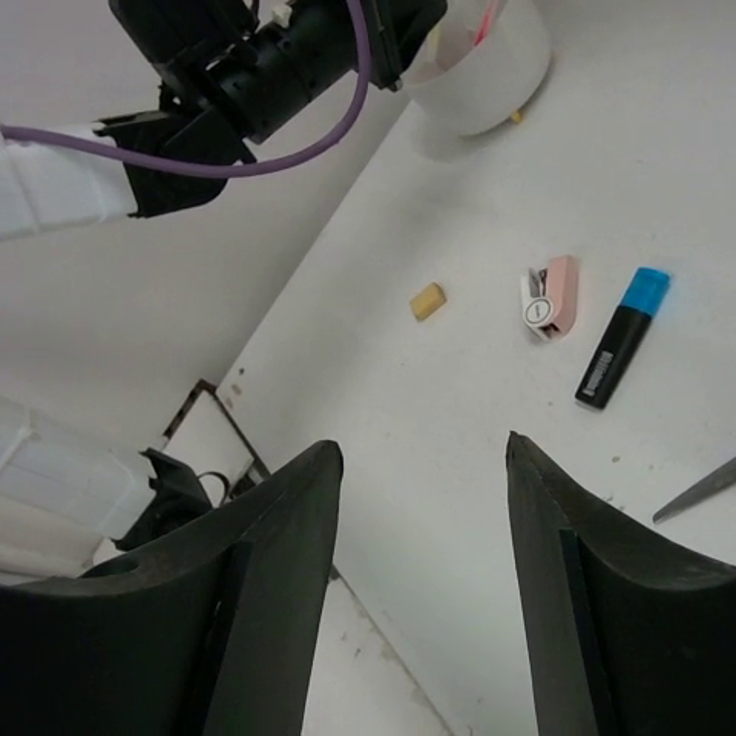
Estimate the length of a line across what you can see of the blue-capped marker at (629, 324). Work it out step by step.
Real size: about 10.5 cm
Edges: (587, 403), (659, 269)
Size in pixels = sqrt((659 - 587)^2 + (403 - 269)^2) = 152 px
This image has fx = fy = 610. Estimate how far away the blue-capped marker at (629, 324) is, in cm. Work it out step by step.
Depth = focal length * real size / size in pixels = 610 * 10.5 / 152 = 42.1 cm
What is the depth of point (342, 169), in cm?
79.9
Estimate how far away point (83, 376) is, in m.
0.735
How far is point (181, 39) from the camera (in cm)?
37.3
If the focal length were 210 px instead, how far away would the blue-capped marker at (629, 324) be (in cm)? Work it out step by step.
Depth = focal length * real size / size in pixels = 210 * 10.5 / 152 = 14.5 cm
